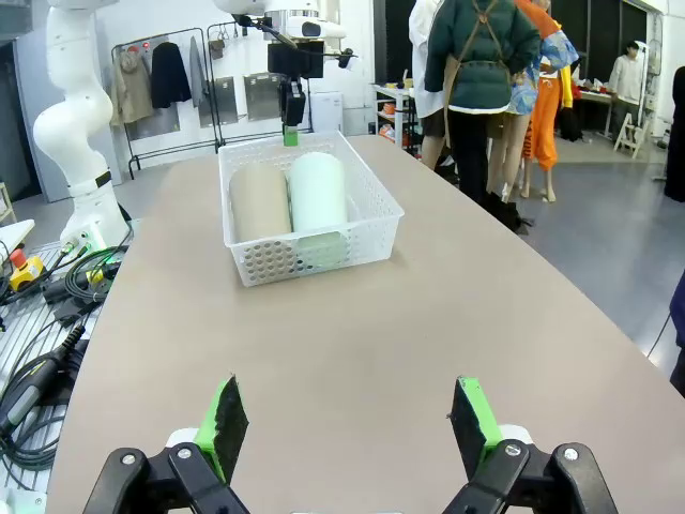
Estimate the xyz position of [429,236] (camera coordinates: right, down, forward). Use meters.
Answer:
(0.118, -0.046, 0.549)

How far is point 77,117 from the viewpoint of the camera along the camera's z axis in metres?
0.644

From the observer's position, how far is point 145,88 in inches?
123.75

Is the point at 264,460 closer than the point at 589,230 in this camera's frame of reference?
Yes

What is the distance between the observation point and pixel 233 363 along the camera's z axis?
359mm

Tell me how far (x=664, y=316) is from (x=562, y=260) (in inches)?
27.48

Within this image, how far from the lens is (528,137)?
2506mm

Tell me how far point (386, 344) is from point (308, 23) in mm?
449

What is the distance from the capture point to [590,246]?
7.020 feet

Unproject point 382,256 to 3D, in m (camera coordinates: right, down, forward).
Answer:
(0.045, -0.015, 0.498)

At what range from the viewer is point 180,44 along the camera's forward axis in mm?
3084

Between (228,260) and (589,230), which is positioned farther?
(589,230)

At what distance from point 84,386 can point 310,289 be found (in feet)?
0.923

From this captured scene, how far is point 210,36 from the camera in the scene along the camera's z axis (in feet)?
10.350

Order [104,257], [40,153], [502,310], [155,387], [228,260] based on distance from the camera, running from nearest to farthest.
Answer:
1. [155,387]
2. [502,310]
3. [228,260]
4. [104,257]
5. [40,153]

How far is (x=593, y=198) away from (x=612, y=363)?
3.097 meters

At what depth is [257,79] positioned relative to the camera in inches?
139.56

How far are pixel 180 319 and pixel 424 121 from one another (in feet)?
7.306

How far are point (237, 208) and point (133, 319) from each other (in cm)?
19.1

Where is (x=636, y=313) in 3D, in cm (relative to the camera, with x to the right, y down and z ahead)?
(148.1, 23.1, 159.8)

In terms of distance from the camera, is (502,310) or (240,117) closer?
(502,310)

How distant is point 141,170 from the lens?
3.764m

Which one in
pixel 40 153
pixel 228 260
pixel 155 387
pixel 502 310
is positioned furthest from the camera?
pixel 40 153
